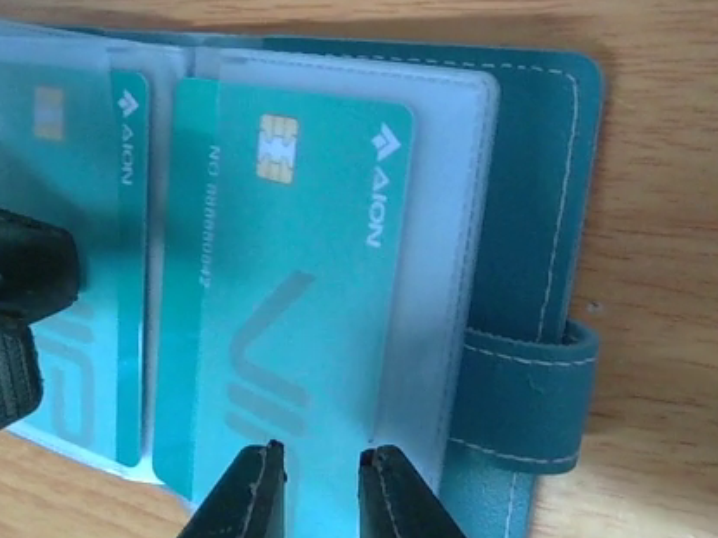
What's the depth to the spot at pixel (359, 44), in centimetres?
11.8

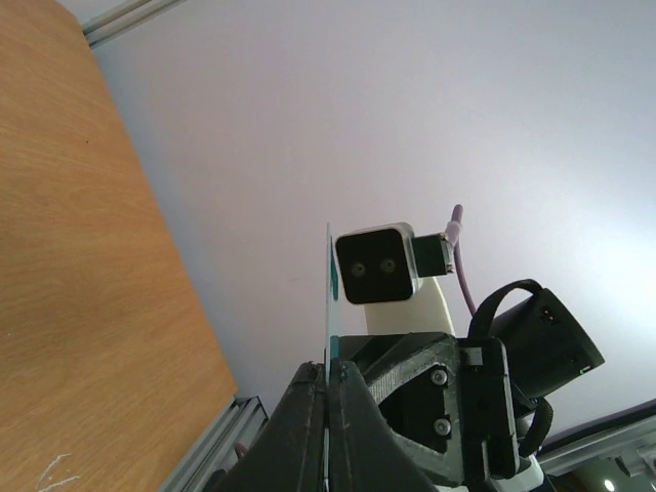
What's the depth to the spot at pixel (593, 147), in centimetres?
65.0

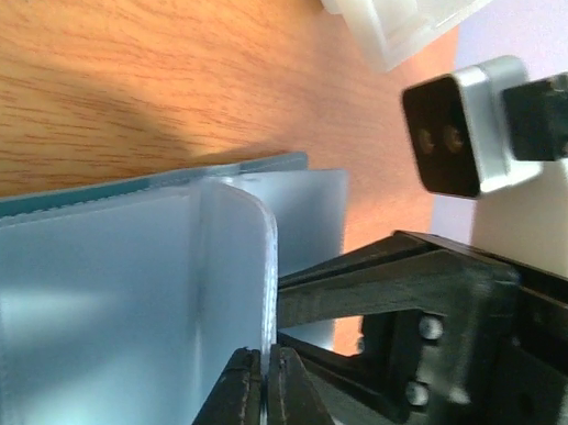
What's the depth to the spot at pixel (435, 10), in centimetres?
17.9

